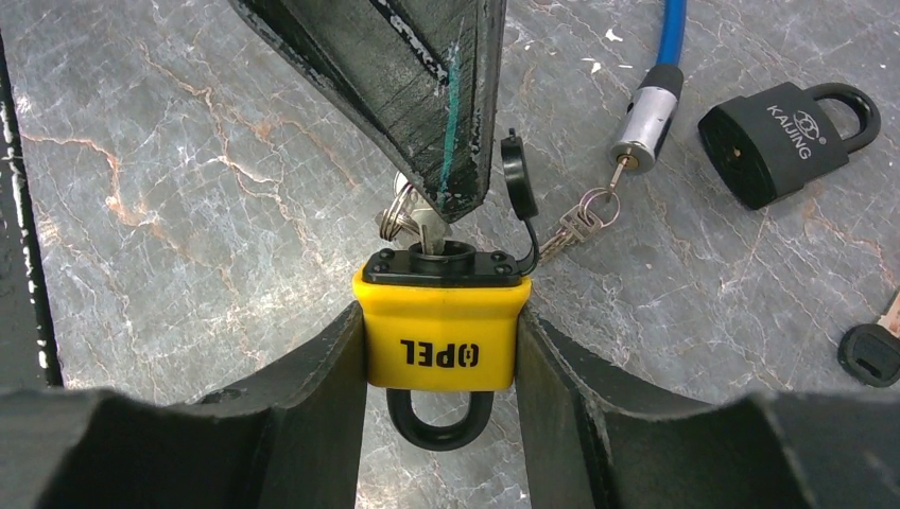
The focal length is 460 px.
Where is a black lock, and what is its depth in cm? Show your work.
Location: (773, 143)
Opposite edges: (715, 167), (868, 97)
Span in pixels = sqrt((868 - 715)^2 + (167 - 97)^2) = 168 px
Physical span ≈ 8.9 cm
Depth = focal length * physical span / span in pixels = 460 * 8.9 / 168 = 24.4 cm
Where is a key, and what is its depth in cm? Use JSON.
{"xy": [870, 341], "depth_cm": 21.9}
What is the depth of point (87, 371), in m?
0.231
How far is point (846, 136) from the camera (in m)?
0.251
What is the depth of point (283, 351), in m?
0.231
